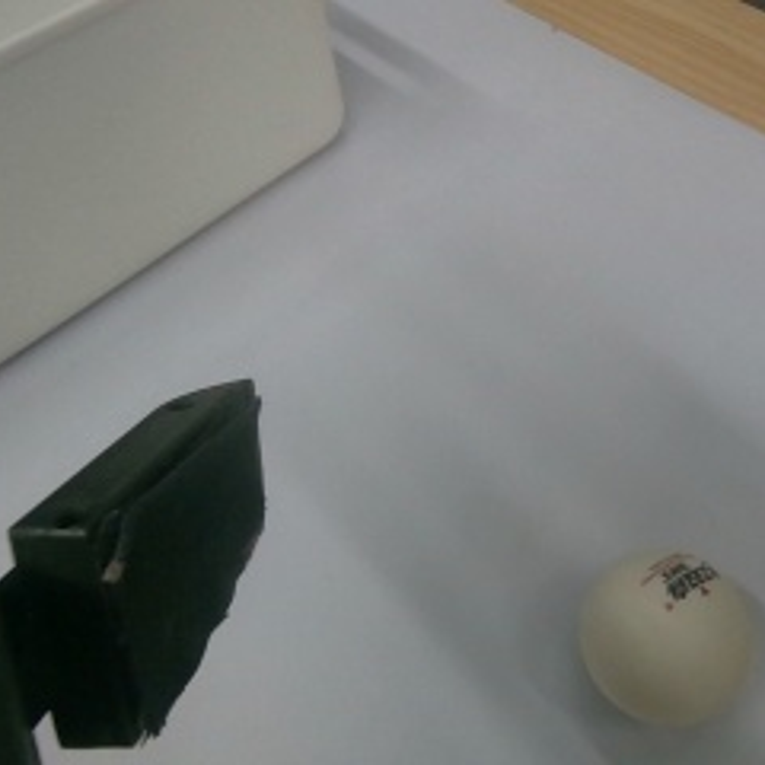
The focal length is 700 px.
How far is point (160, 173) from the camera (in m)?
0.234
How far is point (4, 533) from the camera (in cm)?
21.3
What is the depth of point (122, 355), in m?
0.244
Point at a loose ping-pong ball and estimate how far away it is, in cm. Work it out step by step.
Pixel: (664, 632)
Edges: (616, 707), (717, 571)
Apparent size = √((717 − 616)² + (707 − 571)²) = 169 px
Physical size ≈ 3.9 cm
Depth = focal length × physical size / apparent size = 700 × 3.9 / 169 = 16.2 cm
